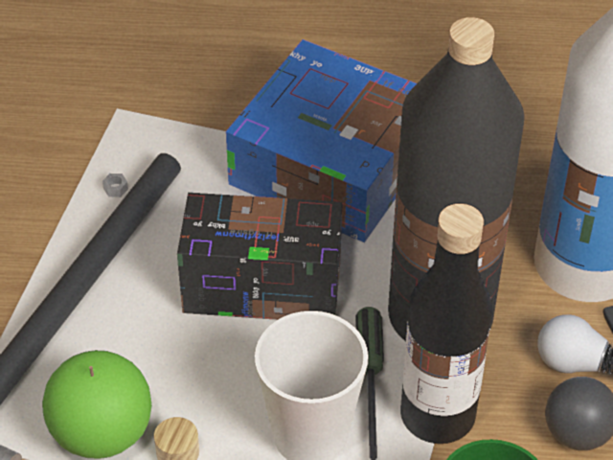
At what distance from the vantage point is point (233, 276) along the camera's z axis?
126.8cm

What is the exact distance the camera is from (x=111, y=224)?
134.1cm

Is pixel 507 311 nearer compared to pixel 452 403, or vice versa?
pixel 452 403

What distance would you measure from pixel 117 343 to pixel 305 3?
445 mm

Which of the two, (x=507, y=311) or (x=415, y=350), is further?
(x=507, y=311)

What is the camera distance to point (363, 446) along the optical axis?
1229 mm

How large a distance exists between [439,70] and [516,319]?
0.291 metres

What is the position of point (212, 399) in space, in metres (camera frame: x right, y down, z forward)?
(-0.075, 0.134, 1.257)

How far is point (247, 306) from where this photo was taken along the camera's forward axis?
1.296 meters

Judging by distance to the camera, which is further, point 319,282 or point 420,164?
point 319,282

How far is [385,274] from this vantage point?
1.340 metres

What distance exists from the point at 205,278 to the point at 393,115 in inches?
8.96

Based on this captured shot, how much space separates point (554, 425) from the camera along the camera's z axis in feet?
3.950

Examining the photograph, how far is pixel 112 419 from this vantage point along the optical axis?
117.0 centimetres

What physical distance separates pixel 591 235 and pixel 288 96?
0.296 metres

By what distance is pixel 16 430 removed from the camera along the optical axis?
4.057ft

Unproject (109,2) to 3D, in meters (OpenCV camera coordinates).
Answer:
(-0.194, -0.225, 1.564)
